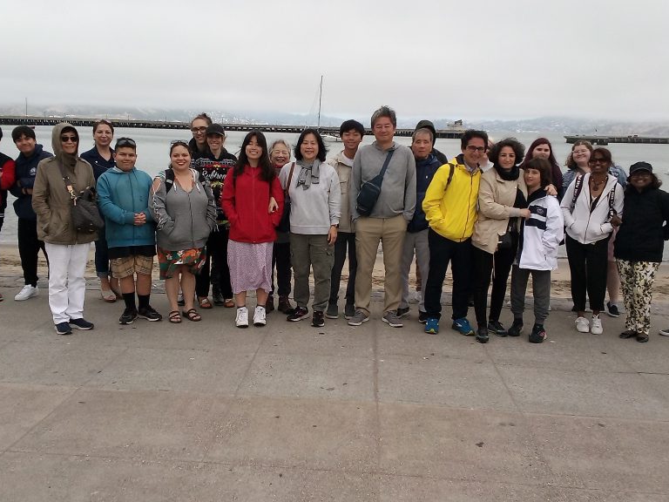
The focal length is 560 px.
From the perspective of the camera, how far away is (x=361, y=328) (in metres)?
5.40

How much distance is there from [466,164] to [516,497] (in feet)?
10.3

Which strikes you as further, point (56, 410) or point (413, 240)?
point (413, 240)

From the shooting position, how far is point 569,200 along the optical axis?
18.4 ft

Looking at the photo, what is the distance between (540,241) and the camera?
513cm

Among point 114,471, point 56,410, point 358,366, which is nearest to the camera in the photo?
point 114,471

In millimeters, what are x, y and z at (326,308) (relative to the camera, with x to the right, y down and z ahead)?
(-84, 576, 5648)

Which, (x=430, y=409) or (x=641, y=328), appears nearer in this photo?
(x=430, y=409)

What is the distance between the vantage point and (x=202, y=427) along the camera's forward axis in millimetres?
3383

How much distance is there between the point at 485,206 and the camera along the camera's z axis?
5.09m

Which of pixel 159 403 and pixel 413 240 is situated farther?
pixel 413 240

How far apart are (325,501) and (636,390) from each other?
2.67m

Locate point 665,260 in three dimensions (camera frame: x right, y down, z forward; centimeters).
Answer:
(775, 21, 1317)

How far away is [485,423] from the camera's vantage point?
352cm

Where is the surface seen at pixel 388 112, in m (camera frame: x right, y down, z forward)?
(0.52, -1.32, 5.35)

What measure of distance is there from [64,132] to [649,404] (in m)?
5.21

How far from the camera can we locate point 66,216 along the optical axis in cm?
502

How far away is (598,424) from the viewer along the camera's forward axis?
3.57 m

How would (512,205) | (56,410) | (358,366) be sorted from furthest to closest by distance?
(512,205) → (358,366) → (56,410)

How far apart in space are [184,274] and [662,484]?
14.0 feet

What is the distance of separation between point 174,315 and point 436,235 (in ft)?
8.70

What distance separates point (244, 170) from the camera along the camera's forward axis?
5240 mm

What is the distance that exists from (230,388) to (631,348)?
361 centimetres
